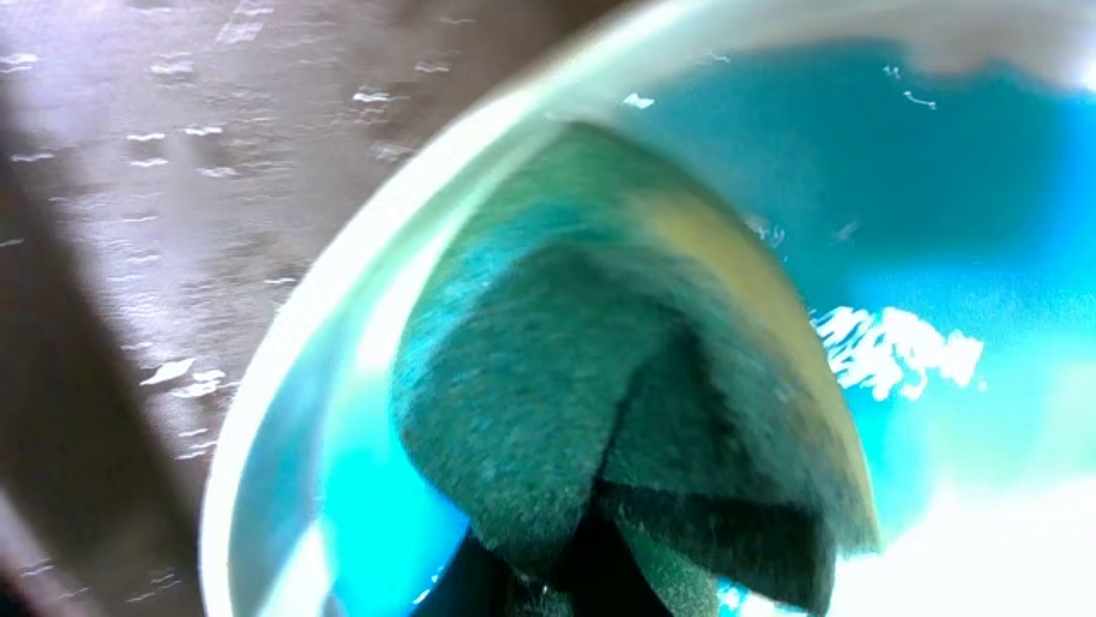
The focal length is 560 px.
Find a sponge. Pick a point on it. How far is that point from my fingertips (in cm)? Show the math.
Where the fingertips would meet: pixel (542, 506), depth ≈ 9.5 cm
Sponge: pixel (619, 401), depth ≈ 7.8 cm
Forward = object depth - fingertip depth = 7.8 - 9.5 = -1.7 cm
Right of the fingertips ≈ 1.1 cm
Down from the fingertips ≈ -2.1 cm
Total distance = √(forward² + right² + down²) = √((-1.7)² + 1.1² + (-2.1)²) = 2.9 cm
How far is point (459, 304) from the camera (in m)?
0.07
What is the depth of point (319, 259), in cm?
7.1
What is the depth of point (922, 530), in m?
0.11
